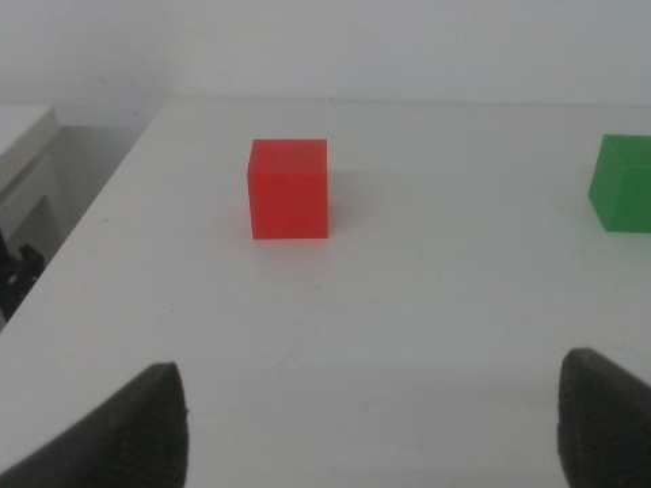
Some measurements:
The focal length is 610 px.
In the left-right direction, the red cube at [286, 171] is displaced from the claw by 0.05 metres to the left.
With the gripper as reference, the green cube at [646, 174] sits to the right.
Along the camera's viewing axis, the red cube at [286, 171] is 0.39 metres out.
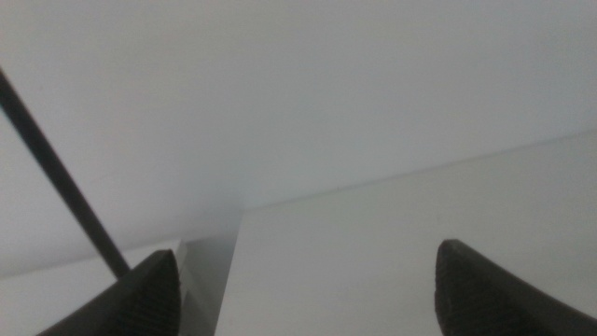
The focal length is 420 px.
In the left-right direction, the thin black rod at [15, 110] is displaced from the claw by 0.26 metres to the left.
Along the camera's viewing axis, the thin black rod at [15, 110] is 0.39 metres out.
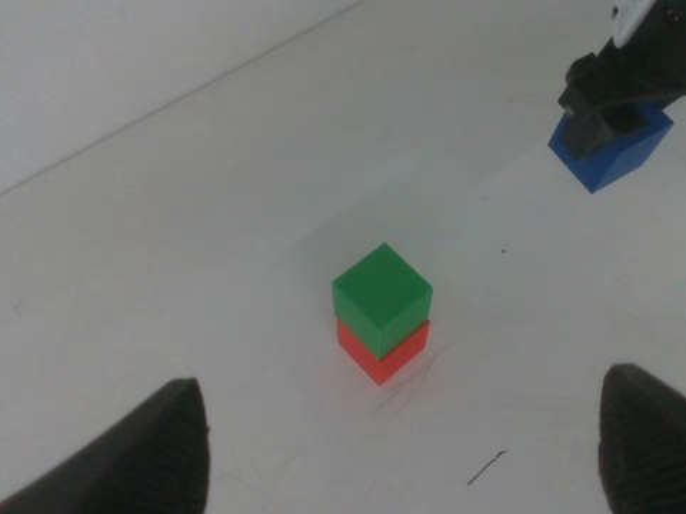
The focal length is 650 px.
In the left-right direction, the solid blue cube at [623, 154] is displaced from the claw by 0.14 metres to the right.
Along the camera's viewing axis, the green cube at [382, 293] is 0.43 metres out.
